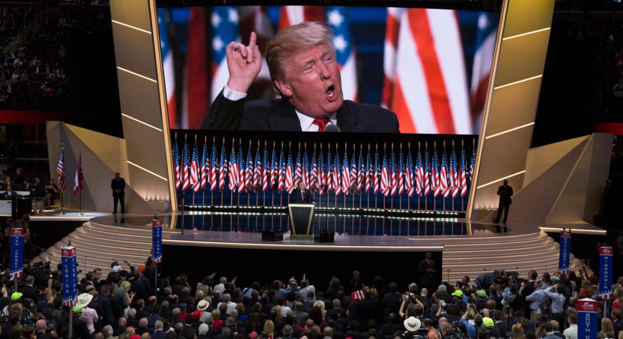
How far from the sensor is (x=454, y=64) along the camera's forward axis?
2798 centimetres

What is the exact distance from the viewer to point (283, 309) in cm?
1275

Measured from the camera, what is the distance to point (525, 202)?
26016mm

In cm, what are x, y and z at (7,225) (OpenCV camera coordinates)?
(-889, 164, 2275)

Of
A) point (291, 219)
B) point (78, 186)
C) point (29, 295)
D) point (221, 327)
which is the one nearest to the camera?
point (221, 327)

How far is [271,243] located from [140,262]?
13.1 feet

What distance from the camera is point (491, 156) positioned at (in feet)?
90.3

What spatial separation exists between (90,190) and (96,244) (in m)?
5.78

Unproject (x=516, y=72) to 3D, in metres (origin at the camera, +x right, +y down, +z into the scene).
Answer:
(7.12, -3.36, 27.03)

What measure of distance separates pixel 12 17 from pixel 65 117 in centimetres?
669

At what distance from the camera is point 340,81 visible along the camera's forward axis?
92.2 ft

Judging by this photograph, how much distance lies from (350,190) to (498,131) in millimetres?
5611

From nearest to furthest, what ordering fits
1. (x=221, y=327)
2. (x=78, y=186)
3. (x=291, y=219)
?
(x=221, y=327) < (x=291, y=219) < (x=78, y=186)

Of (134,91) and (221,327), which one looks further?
(134,91)

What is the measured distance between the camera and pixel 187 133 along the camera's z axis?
30.4m

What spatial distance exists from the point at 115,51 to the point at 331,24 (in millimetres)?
7867

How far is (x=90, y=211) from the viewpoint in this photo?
88.2ft

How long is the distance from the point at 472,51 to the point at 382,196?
6511mm

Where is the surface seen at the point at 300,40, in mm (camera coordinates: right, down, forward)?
(-386, -4676, 28109)

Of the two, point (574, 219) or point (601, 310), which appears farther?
point (574, 219)

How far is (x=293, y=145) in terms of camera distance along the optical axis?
99.3 feet

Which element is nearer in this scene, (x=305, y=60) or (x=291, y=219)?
(x=291, y=219)

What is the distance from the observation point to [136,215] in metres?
26.2
